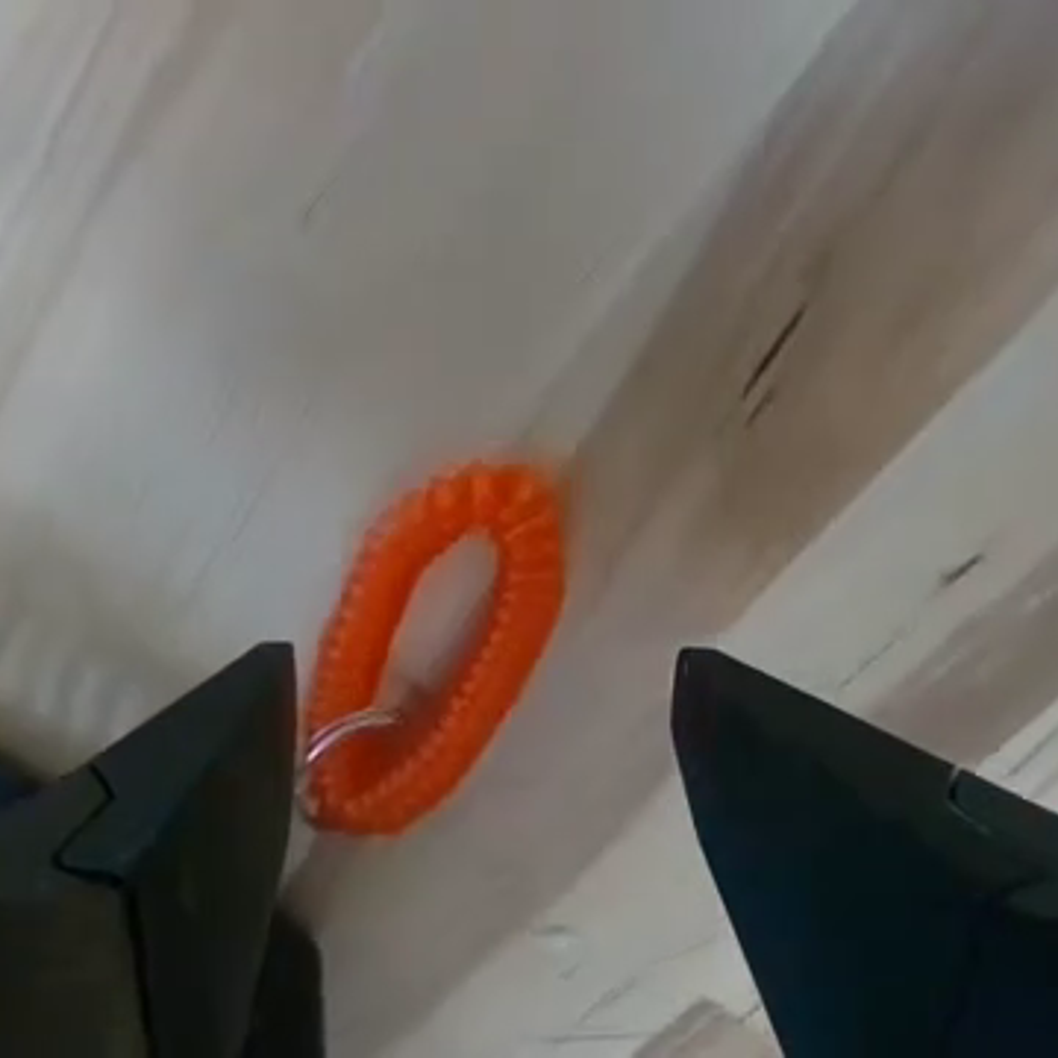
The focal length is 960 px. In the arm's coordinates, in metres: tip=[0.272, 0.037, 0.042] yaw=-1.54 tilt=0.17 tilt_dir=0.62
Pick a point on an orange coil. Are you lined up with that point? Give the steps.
Orange coil: at (392, 774)
Going straight down, the gripper lands at: (484, 618)
Error right in the image ≈ -0.014 m
Error up in the image ≈ -0.025 m
Image right, in the arm's axes = (cos(yaw), sin(yaw)) = (cos(-1.54), sin(-1.54)) = (0.031, -1.000)
Image up, in the arm's axes = (-sin(yaw), cos(yaw)) = (1.000, 0.031)
Move = error right * image right + error up * image up = -0.014 * (0.031, -1.000) + (-0.025) * (1.000, 0.031) = (-0.025, 0.013) m
New position = tip + move = (0.272, 0.037) + (-0.025, 0.013) = (0.247, 0.050) m
Length of the move = sqrt((-0.025)^2 + 0.013^2) = 0.028 m
Lined up (within 0.02 m)? 0.028 >= 0.02, so no
